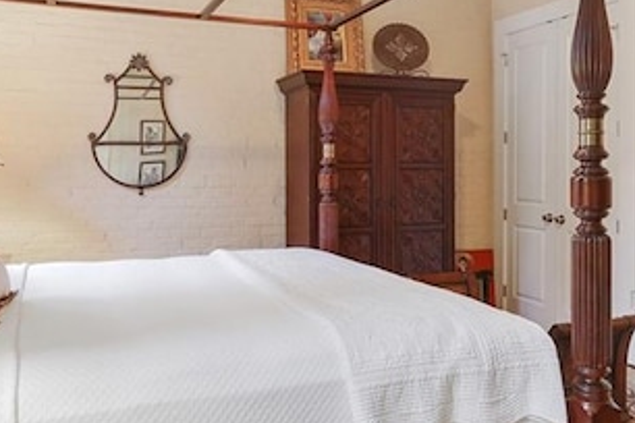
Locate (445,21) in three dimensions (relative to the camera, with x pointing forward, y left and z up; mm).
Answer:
(4810, -1005, 1488)

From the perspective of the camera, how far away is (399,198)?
413cm

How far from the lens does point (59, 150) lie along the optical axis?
3.88 m

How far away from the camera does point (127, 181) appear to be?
4.01 metres

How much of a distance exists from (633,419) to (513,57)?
280cm

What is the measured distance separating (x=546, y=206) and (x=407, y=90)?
1333 millimetres

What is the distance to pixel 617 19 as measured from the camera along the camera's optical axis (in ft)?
12.3

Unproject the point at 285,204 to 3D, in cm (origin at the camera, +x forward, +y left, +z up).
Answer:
(437, 21, 6)

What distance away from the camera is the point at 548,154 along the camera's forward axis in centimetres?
439

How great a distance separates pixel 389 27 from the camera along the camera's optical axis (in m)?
4.59

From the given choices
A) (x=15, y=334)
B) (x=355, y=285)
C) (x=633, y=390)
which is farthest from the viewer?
(x=633, y=390)

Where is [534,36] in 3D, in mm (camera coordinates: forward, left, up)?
(4480, -1596, 1289)

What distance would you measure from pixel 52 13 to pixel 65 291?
234 cm

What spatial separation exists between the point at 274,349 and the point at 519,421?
638 mm

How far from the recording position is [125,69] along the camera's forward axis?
13.0ft

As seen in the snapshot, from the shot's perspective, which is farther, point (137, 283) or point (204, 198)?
point (204, 198)

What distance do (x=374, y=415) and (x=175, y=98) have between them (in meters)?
3.13

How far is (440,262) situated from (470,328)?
2762 mm

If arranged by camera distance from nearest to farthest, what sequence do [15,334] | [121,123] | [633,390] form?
[15,334] < [633,390] < [121,123]

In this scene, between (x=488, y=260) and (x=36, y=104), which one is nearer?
(x=36, y=104)

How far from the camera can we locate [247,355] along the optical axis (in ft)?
4.58

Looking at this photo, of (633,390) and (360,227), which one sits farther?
(360,227)

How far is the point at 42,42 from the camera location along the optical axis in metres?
3.81
